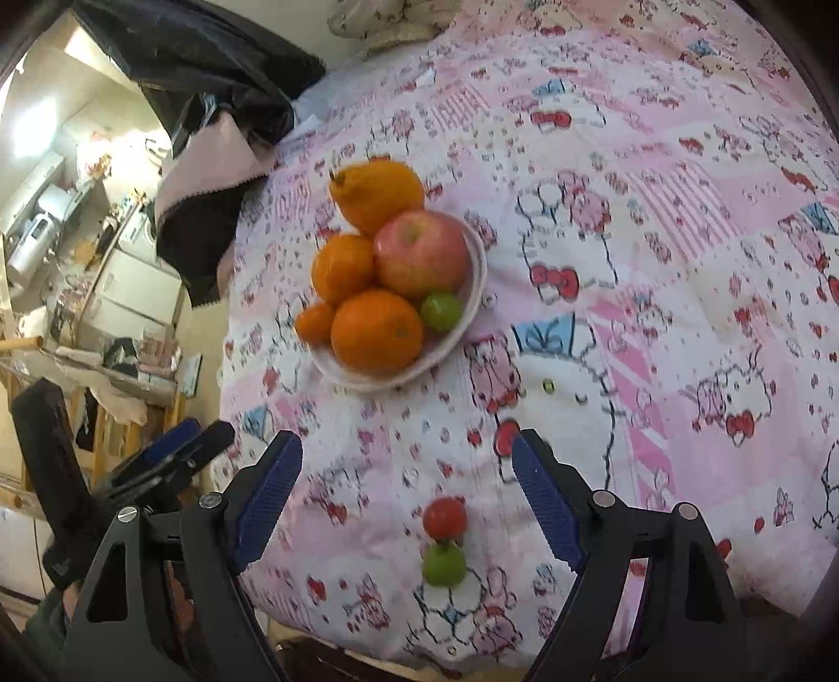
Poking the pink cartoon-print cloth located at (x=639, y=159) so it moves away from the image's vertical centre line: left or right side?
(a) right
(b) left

b

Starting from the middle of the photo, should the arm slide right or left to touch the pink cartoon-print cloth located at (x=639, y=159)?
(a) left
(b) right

b

